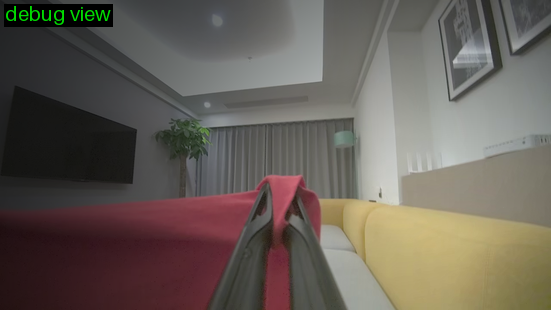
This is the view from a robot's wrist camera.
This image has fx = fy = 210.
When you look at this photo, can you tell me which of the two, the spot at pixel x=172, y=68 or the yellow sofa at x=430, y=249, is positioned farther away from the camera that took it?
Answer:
The spot at pixel x=172, y=68.
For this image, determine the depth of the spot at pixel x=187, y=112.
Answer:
12.8 feet.
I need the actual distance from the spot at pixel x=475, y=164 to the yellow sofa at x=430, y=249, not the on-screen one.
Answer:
1.6 feet.
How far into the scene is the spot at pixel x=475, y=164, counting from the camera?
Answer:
2.7 feet.
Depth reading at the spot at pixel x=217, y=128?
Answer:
13.5 feet.
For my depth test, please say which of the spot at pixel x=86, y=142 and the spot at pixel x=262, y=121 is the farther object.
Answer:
The spot at pixel x=262, y=121.
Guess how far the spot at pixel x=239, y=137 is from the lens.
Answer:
13.1 feet.
